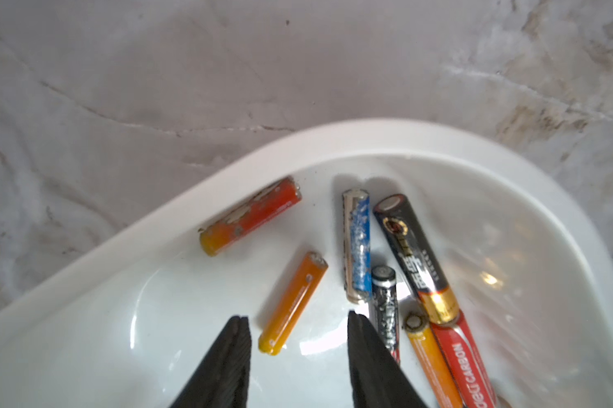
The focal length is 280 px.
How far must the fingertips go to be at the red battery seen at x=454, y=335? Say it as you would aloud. Sixty-six millimetres
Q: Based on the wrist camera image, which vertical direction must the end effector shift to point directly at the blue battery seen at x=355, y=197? Up
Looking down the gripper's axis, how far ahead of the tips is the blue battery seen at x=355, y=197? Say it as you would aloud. Thirty-two millimetres
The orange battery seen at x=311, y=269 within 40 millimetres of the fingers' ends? Yes
